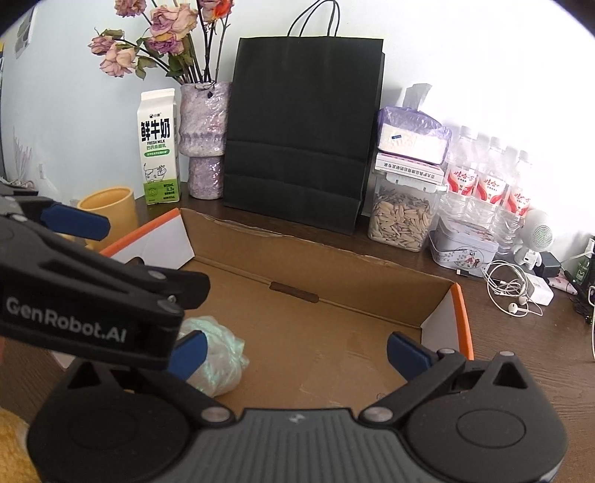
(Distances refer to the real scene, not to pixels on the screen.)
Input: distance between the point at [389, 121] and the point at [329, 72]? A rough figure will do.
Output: 12 cm
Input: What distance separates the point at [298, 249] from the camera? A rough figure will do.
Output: 28 cm
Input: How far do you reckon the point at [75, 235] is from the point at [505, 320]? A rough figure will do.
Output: 48 cm
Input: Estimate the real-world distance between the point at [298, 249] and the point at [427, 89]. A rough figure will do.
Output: 29 cm
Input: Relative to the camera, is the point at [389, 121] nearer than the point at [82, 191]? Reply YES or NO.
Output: YES
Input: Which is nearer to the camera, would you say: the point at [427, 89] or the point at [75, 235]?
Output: the point at [75, 235]
